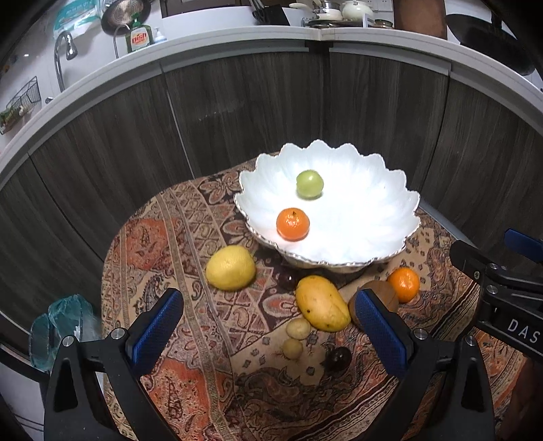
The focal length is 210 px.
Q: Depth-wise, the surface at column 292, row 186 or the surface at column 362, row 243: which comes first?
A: the surface at column 362, row 243
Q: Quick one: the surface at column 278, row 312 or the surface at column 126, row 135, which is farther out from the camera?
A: the surface at column 126, row 135
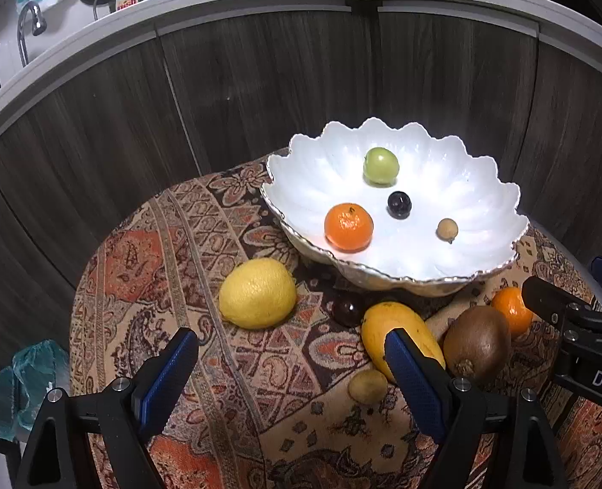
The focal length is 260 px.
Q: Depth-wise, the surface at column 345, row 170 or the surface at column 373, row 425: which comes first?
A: the surface at column 373, row 425
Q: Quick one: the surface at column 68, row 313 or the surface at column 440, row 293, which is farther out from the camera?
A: the surface at column 68, row 313
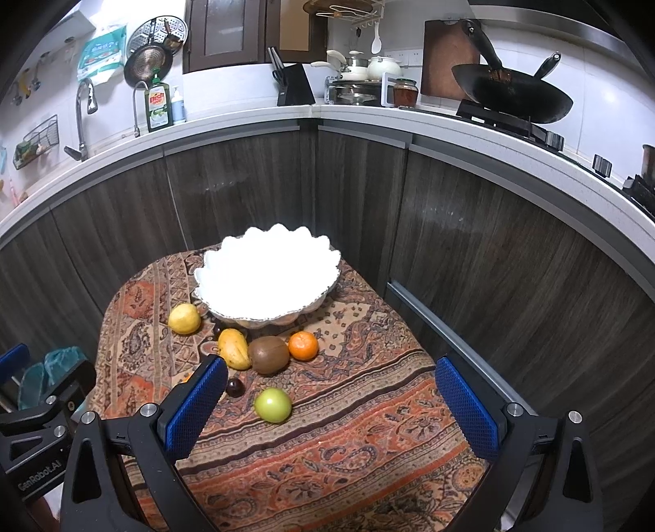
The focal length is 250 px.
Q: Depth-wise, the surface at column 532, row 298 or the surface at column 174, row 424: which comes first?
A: the surface at column 174, row 424
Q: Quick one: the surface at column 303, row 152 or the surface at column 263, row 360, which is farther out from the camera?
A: the surface at column 303, row 152
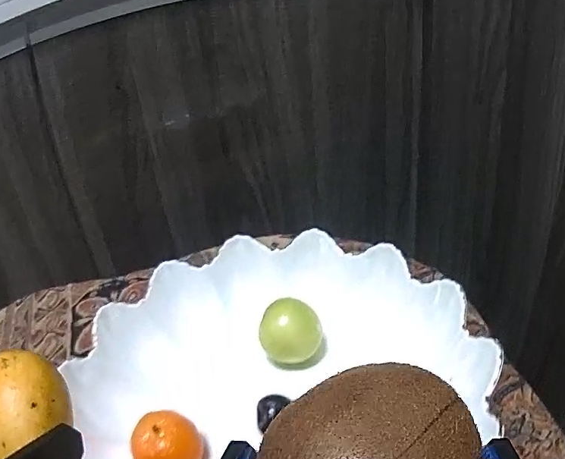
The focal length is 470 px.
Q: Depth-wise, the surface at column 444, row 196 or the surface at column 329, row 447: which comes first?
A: the surface at column 329, row 447
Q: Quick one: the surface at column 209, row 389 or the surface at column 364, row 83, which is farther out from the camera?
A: the surface at column 364, row 83
